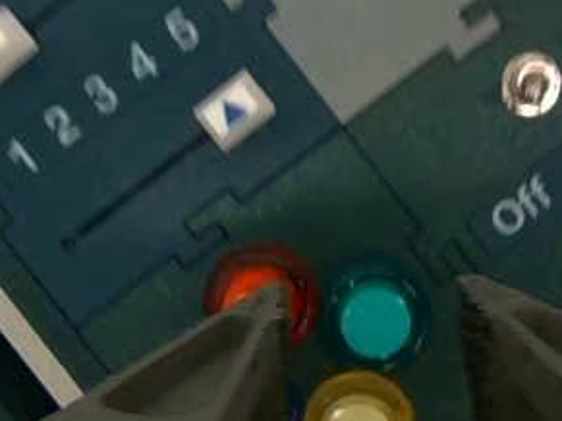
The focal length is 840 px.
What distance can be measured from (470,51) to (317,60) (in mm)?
44

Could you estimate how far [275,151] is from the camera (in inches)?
9.57

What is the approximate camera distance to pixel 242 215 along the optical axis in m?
0.246

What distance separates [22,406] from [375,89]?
5.87 inches

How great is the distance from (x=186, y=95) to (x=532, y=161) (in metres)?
0.101

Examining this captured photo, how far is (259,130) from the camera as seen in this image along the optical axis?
0.797 ft

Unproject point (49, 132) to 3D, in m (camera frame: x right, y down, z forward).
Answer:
(-0.067, -0.023, 0.248)

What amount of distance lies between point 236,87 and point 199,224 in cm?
4.3

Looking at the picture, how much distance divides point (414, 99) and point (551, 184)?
0.152ft

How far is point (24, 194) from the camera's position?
9.85 inches

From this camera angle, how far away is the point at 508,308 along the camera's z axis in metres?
0.117

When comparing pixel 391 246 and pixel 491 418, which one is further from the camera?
pixel 391 246

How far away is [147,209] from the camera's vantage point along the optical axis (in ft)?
0.814

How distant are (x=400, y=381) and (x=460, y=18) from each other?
10.7cm

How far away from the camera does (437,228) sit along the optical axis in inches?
9.49

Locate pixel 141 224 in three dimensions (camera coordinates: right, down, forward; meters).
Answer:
(-0.040, 0.004, 0.249)

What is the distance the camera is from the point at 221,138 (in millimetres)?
231

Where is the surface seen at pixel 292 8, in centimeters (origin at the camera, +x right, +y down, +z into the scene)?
(0.4, -5.8, 23.8)

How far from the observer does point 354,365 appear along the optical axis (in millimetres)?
246
